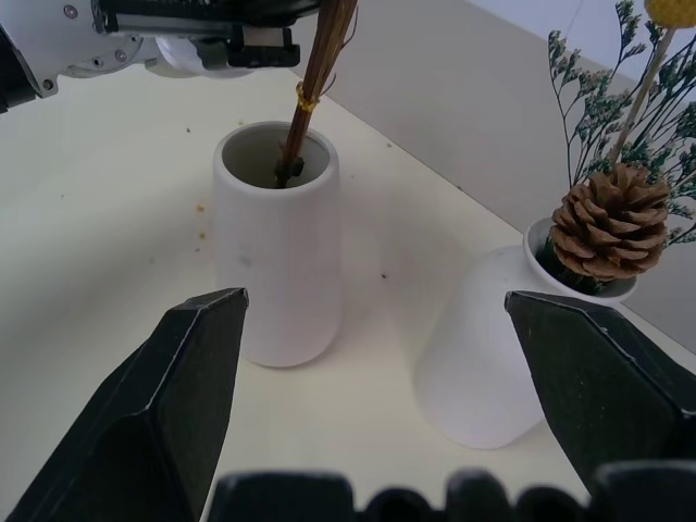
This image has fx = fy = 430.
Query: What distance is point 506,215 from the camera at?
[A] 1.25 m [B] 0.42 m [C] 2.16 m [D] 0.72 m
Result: B
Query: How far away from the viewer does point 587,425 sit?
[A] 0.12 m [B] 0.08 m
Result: B
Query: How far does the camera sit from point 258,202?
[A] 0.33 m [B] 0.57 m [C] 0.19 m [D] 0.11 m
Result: C
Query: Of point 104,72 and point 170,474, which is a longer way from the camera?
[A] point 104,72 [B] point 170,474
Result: A
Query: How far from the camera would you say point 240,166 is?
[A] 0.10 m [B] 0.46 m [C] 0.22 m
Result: C
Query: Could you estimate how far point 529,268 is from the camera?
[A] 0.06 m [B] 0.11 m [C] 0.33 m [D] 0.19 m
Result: D
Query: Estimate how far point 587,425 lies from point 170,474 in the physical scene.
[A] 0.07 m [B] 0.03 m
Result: A
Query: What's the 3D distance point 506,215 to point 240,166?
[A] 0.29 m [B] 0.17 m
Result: A
